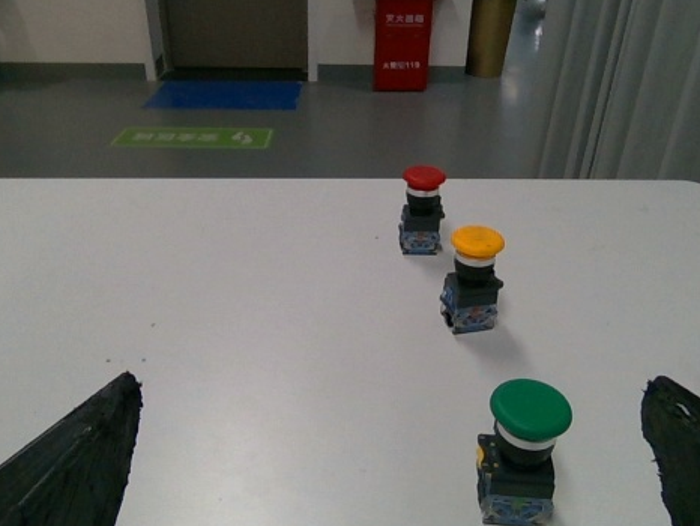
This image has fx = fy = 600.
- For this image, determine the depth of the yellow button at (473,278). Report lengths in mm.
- 421 millimeters.
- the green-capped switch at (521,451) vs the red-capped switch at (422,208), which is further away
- The red-capped switch.
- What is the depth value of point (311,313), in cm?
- 47 centimeters.
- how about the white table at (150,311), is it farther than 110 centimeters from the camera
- No.
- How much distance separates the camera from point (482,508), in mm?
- 314 millimeters.
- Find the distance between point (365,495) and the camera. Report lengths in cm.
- 33 centimeters.
